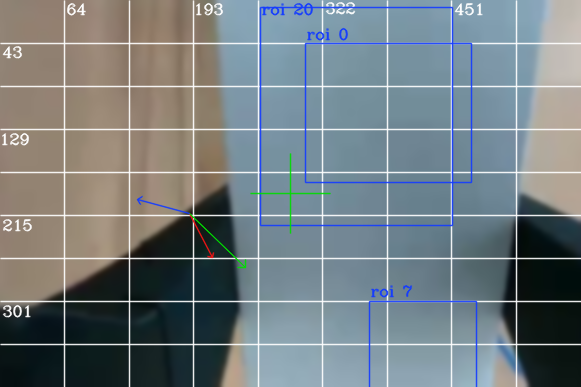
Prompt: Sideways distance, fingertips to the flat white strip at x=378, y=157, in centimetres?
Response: 0.3 cm left

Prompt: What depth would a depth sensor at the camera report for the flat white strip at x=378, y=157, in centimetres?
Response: Around 8.1 cm

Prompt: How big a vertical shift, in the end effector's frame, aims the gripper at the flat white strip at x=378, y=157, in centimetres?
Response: 2.2 cm up

